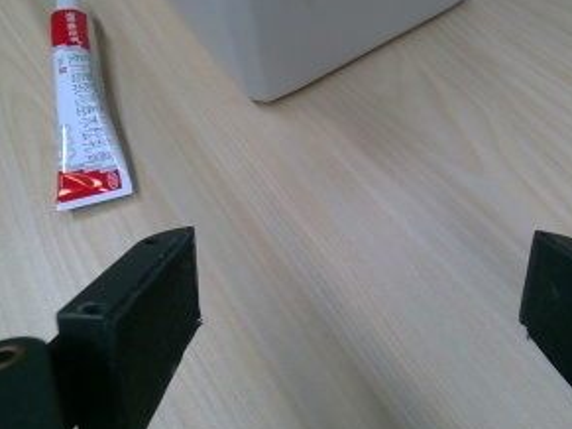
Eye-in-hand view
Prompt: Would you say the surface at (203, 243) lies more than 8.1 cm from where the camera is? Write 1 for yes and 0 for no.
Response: 1

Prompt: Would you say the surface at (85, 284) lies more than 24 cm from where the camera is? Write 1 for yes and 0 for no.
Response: 0

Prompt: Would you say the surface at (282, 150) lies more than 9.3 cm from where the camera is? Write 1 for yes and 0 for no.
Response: 1

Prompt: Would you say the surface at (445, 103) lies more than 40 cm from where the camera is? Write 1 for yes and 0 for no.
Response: 0

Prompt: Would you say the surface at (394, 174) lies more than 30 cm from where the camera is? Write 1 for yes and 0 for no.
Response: 0

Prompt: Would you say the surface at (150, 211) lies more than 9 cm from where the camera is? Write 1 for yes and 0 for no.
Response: 1

